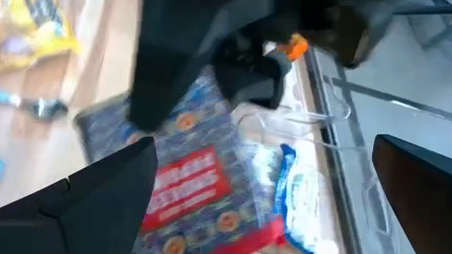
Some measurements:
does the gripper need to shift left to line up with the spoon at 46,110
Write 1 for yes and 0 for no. 1
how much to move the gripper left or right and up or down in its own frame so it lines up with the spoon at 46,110 Left: 257 mm / down: 92 mm
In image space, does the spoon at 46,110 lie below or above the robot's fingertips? Above
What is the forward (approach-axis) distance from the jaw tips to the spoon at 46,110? Roughly 262 mm
